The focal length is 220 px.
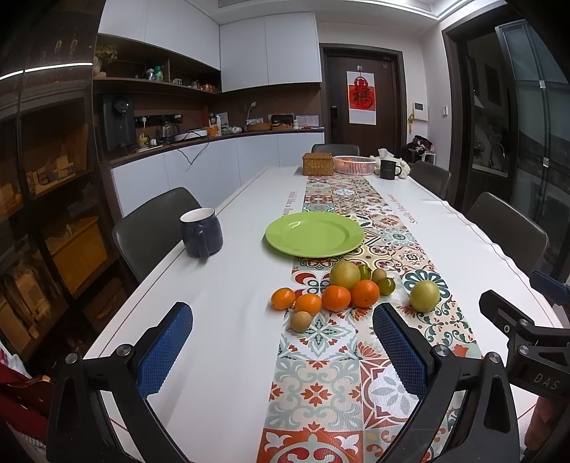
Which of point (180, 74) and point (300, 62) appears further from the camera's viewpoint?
point (300, 62)

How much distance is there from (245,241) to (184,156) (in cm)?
106.4

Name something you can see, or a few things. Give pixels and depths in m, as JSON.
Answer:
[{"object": "yellow-green apple", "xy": [344, 274], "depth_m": 0.312}, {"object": "small brown fruit", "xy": [300, 321], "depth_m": 0.263}, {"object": "pink basket", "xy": [353, 165], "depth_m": 1.065}, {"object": "black mug", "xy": [389, 169], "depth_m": 0.981}, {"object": "wicker box", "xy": [317, 164], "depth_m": 1.062}, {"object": "empty green plate", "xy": [314, 234], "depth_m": 0.504}]

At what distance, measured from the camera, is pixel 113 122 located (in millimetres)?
903

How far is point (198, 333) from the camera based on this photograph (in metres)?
0.272

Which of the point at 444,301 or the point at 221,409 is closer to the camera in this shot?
the point at 221,409

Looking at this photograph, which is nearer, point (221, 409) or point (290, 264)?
point (221, 409)

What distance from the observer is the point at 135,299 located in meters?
0.330

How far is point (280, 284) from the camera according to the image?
36.2 centimetres

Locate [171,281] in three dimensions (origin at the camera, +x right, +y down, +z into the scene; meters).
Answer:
(-0.214, 0.076, 0.382)

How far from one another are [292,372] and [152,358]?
0.197 meters

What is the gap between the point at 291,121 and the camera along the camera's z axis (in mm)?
2081

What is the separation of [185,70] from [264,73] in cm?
77.5

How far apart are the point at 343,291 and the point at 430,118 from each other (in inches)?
101.73

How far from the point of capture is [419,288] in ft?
0.883

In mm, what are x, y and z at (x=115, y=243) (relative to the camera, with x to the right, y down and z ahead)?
(-371, 4, 383)

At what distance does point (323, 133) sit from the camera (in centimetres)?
191.9

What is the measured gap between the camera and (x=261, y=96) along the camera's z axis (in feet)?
6.658
